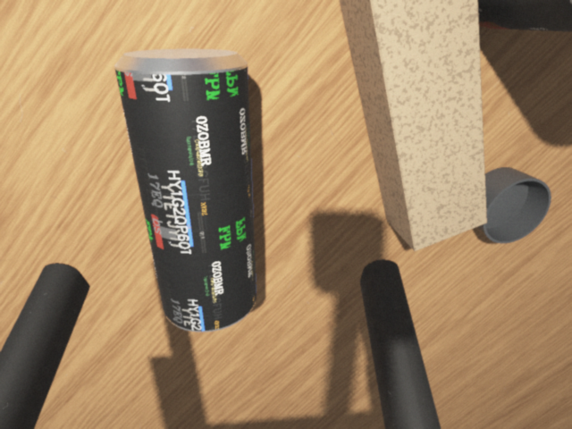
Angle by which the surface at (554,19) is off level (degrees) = 90 deg
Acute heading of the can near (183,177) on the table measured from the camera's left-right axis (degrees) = 90 deg
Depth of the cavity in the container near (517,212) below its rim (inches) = 0.7 inches
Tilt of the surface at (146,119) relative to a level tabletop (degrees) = 34 deg
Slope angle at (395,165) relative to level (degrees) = 89 deg
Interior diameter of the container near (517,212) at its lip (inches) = 1.7 inches
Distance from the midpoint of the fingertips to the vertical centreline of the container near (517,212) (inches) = 7.4 inches
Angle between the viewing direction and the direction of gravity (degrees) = 30 deg
